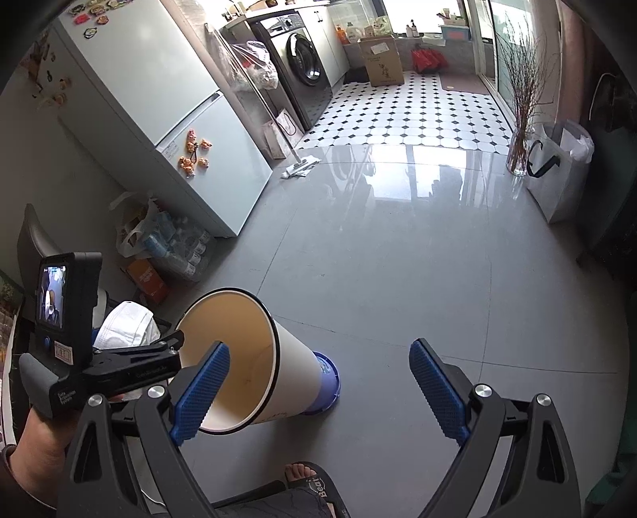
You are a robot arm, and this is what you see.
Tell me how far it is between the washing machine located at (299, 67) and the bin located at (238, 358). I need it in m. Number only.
1.61
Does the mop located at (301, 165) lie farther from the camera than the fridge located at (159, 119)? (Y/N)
Y
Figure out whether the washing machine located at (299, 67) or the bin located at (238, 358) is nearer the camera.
bin
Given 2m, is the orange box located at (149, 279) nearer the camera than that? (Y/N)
Y
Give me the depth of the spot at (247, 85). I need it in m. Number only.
0.93
